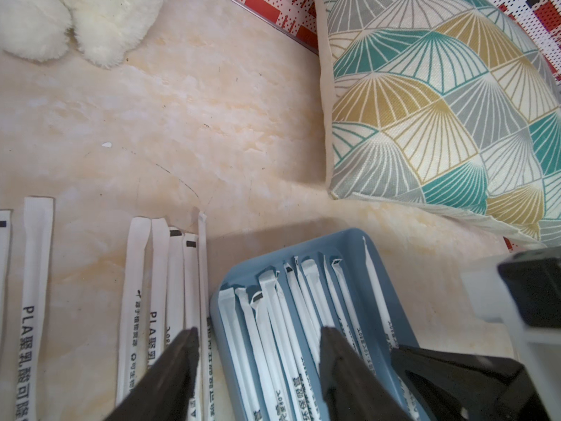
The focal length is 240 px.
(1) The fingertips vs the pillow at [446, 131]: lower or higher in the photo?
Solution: lower
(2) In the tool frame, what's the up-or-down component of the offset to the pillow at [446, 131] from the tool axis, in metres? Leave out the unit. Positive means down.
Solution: -0.044
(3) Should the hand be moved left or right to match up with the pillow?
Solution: right
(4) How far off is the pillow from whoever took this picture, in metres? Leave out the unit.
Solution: 0.228
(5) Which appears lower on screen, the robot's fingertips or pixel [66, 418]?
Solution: pixel [66, 418]
